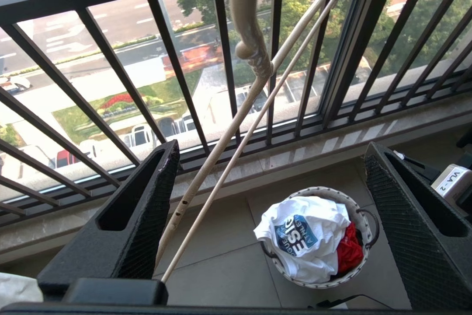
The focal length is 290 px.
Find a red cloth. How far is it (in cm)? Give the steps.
Pixel: (350, 251)
Endpoints: (348, 226), (351, 269)
Apparent size = sqrt((351 - 348)**2 + (269 - 226)**2) = 43 px
Physical size ~ 14.2 cm
Distance from the camera = focal length * physical size / apparent size = 290 * 14.2 / 43 = 95.8 cm
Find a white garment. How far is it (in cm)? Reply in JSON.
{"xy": [304, 231], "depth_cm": 87.8}
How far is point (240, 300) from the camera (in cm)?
110.6
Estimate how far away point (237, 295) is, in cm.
111.0
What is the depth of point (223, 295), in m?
1.109
